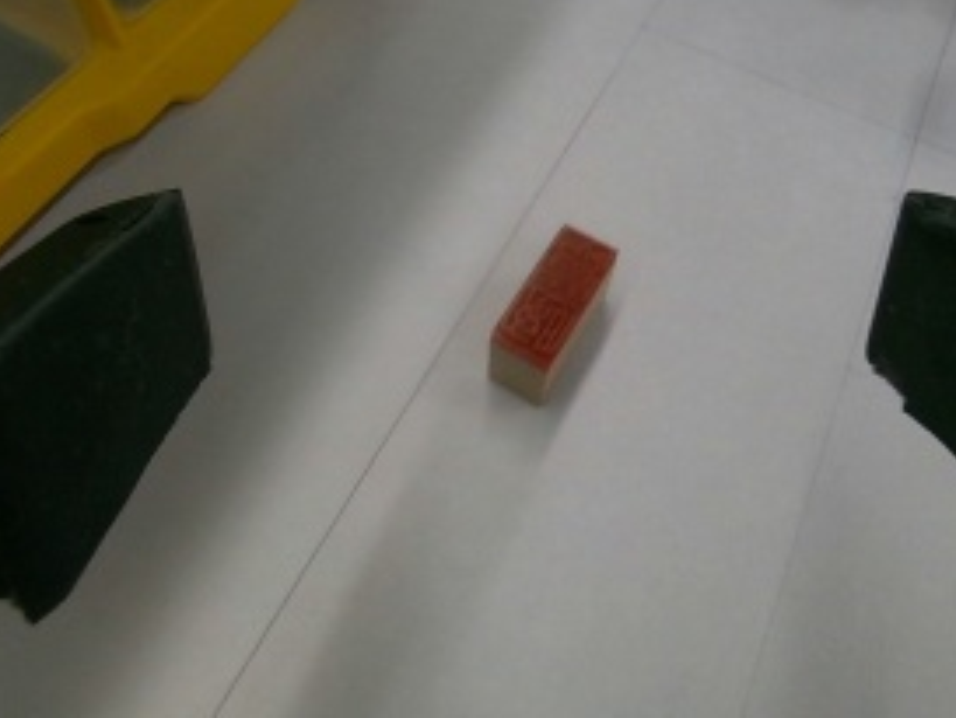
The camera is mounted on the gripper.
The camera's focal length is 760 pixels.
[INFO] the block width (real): 0.016 m
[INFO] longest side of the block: 0.041 m
